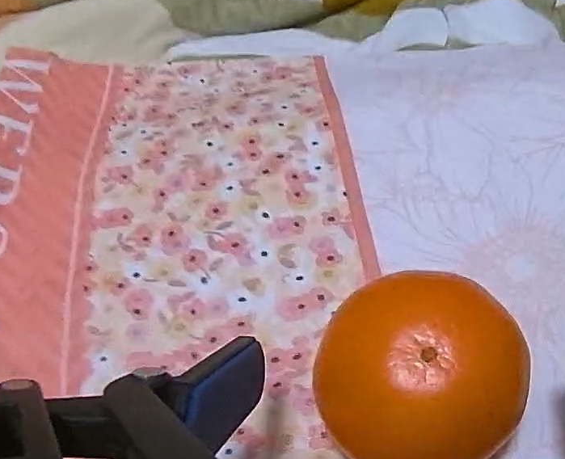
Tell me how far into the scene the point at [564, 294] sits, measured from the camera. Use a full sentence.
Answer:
The point at [564, 294] is at a depth of 0.192 m.
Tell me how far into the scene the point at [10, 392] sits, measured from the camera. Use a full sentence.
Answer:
The point at [10, 392] is at a depth of 0.098 m.
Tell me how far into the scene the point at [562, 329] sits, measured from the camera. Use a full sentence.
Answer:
The point at [562, 329] is at a depth of 0.185 m.
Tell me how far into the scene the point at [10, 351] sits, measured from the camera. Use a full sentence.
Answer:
The point at [10, 351] is at a depth of 0.209 m.
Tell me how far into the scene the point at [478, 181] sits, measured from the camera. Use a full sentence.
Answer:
The point at [478, 181] is at a depth of 0.225 m.
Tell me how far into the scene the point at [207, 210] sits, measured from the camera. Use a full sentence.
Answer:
The point at [207, 210] is at a depth of 0.234 m.
